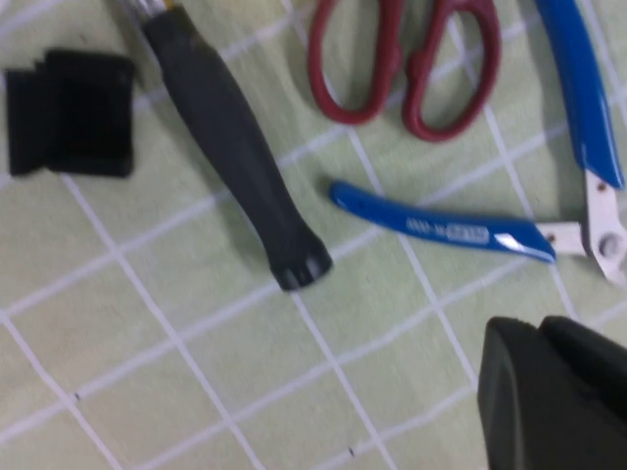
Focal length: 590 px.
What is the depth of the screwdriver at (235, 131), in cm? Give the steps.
Physical span ≈ 2.1 cm
Endpoints: (202, 150), (256, 120)
Apparent span = √((256 − 202)² + (150 − 120)²) = 62 px
Distance = focal length × physical span ÷ apparent span = 590 × 2.1 ÷ 62 = 20.0 cm
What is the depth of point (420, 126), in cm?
21.5
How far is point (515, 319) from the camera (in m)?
0.24
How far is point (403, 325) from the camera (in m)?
0.24
